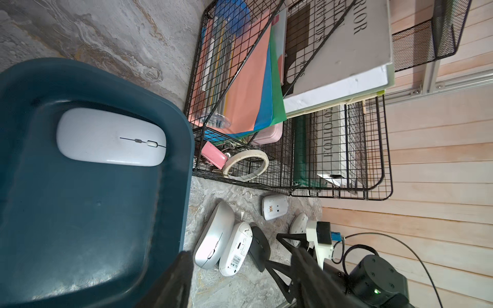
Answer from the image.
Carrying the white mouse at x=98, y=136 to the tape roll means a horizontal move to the right in the frame.
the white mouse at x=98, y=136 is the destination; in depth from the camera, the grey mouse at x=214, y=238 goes closer
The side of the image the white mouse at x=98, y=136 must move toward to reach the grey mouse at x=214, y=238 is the right.
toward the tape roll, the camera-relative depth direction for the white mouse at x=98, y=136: farther
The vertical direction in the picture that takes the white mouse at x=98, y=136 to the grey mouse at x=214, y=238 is down.
